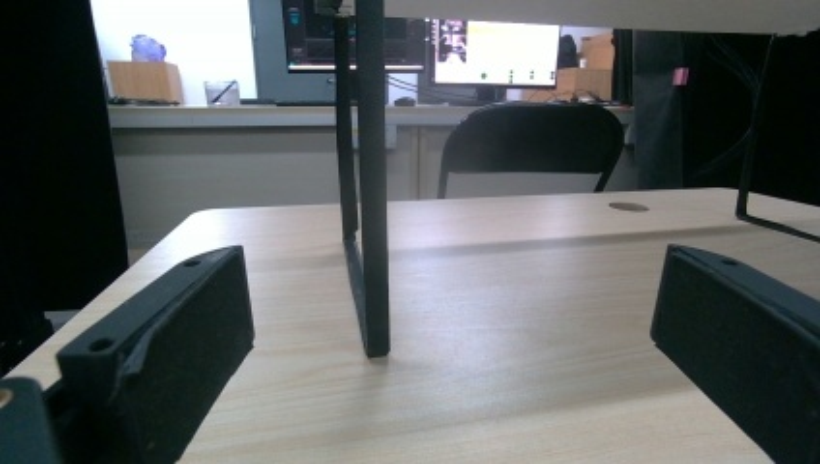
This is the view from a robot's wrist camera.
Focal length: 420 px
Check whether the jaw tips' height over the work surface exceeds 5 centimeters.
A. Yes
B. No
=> A
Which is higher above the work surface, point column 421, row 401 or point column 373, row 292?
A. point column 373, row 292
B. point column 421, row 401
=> A
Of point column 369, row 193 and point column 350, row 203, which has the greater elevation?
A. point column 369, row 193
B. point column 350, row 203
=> A
